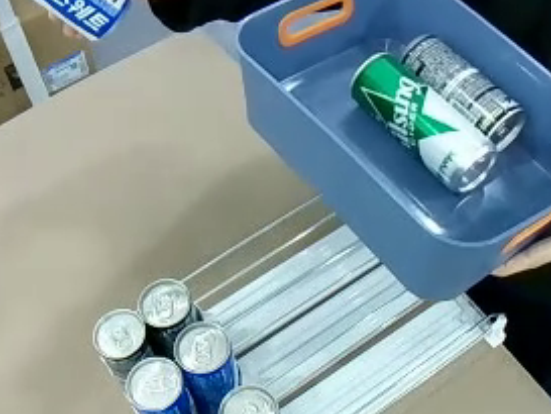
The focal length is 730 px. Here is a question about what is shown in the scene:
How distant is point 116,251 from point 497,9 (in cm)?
52.4

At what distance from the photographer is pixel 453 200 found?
1.909ft

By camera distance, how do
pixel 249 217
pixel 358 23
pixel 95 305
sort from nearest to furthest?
pixel 358 23 < pixel 95 305 < pixel 249 217

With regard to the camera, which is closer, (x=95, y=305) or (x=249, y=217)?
(x=95, y=305)

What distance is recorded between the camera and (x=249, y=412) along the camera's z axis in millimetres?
605

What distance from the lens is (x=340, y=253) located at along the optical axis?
2.807 ft

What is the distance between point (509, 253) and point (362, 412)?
29.5 cm

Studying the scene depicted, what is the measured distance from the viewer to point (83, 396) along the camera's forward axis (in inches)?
30.53

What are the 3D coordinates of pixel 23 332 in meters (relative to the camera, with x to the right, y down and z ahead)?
(-0.305, 0.142, 0.830)

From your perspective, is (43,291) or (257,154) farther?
(257,154)

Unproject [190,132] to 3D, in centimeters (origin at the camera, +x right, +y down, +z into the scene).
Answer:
(-11.6, -10.3, 99.2)

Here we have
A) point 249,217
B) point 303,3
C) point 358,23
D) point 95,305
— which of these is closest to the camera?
point 303,3

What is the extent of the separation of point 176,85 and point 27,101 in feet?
4.23

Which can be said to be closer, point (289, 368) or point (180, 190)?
point (289, 368)

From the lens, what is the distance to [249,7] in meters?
0.71

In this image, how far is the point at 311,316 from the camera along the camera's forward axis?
2.649 ft

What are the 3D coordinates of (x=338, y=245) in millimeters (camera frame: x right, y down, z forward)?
(74, 45, 861)

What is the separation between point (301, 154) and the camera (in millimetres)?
586

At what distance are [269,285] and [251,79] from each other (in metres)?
0.32

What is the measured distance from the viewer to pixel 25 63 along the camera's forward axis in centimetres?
192.3

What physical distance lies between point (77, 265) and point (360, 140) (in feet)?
1.42

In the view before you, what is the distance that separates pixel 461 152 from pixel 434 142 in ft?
0.08

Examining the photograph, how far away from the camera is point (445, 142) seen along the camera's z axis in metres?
0.56
